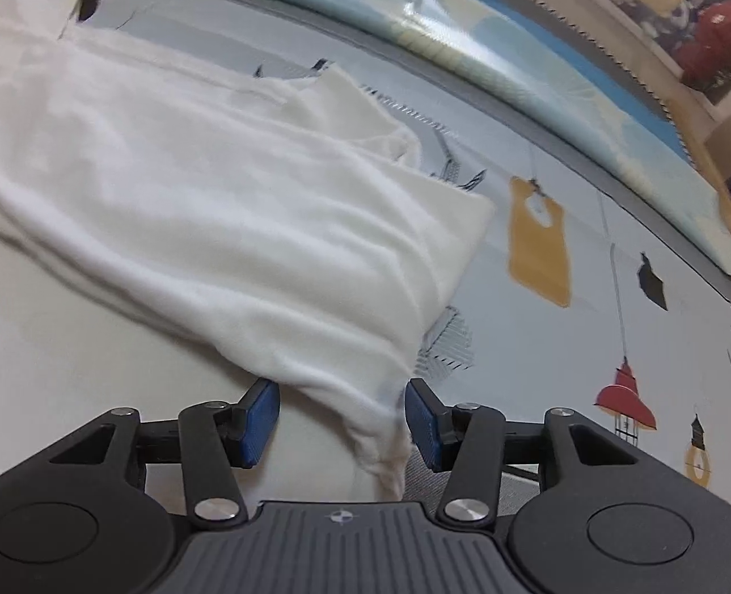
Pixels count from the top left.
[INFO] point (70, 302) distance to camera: 154 millimetres.
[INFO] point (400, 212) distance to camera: 213 millimetres.
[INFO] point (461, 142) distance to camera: 333 millimetres.
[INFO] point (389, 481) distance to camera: 172 millimetres.
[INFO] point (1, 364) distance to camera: 128 millimetres.
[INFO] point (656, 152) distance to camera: 595 millimetres.
